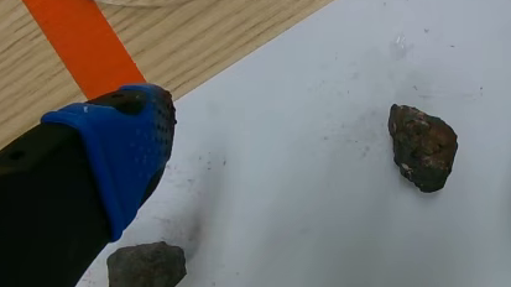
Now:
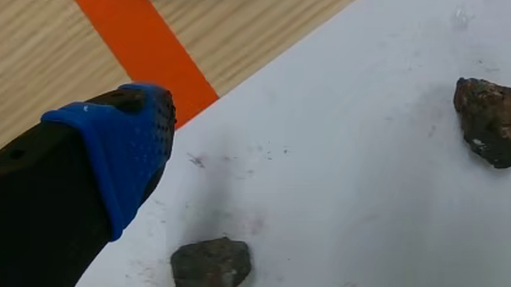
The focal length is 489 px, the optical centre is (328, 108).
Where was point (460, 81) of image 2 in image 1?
[394, 107]
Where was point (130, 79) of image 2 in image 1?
[77, 84]
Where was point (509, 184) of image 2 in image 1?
[435, 206]
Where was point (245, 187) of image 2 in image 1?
[184, 195]
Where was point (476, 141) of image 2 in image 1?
[404, 166]
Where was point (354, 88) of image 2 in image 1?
[294, 106]
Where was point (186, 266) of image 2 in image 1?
[120, 269]
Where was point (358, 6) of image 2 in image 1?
[302, 28]
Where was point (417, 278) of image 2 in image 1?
out of view
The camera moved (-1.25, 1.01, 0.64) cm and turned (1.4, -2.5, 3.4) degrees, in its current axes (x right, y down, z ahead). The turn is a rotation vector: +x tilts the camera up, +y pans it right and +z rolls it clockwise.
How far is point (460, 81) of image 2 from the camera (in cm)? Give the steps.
Same point in image 1: (394, 107)
Lens distortion: small
With the camera's turn undone = (394, 107) rotated by (-1.4, 2.5, -3.4) degrees = (416, 114)
Shift in x = 416 - 460 = -44 px
Pixels from centre = 416 - 328 = 88 px
Depth = (focal length * move right - pixels from centre * move ahead) / shift = (489 * (-1.25) - 88 * 0.64) / (-44) = (-611.25 - 56.32) / (-44) = -667.57 / (-44) = 15.2 cm
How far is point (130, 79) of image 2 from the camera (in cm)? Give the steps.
Same point in image 1: (77, 84)
Lens distortion: small
With the camera's turn undone = (77, 84) rotated by (-1.4, 2.5, -3.4) degrees = (103, 110)
Shift in y = 110 - 79 = 31 px
Pixels from centre = 110 - 108 = 2 px
Depth = (focal length * move down - pixels from centre * move ahead) / shift = (489 * 1.01 - 2 * 0.64) / 31 = (493.89 - 1.28) / 31 = 492.61 / 31 = 15.9 cm
